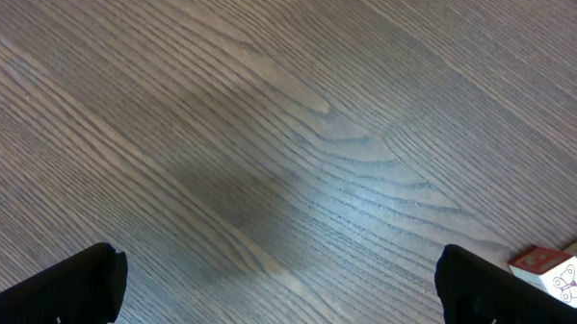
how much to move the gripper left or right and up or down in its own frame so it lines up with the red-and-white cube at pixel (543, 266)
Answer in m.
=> right by 0.198, down by 0.101
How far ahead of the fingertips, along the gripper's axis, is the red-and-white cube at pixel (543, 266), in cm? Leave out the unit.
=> 9.4
